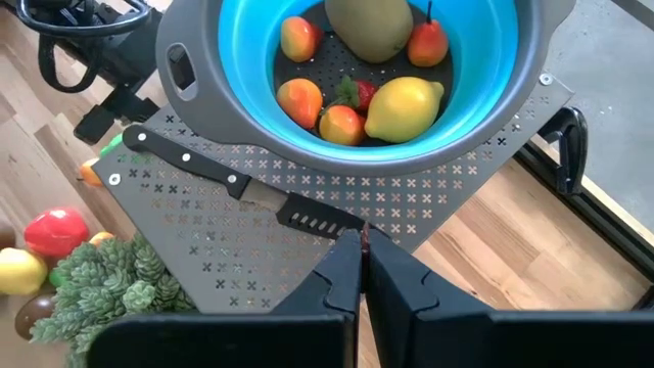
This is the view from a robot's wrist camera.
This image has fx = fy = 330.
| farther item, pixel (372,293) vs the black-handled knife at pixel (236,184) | the black-handled knife at pixel (236,184) |
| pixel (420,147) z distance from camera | 0.179 m |
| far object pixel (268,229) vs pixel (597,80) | pixel (597,80) |
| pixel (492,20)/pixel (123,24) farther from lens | pixel (123,24) |
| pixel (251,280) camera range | 0.232 m |
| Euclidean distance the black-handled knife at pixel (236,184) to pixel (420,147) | 0.134 m |
